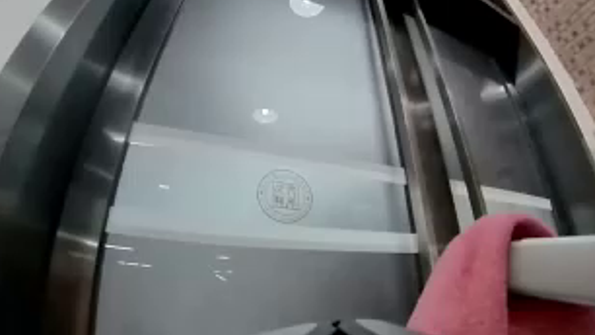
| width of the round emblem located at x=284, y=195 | 12.4 centimetres. |
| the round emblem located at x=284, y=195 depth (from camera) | 66.1 centimetres. |
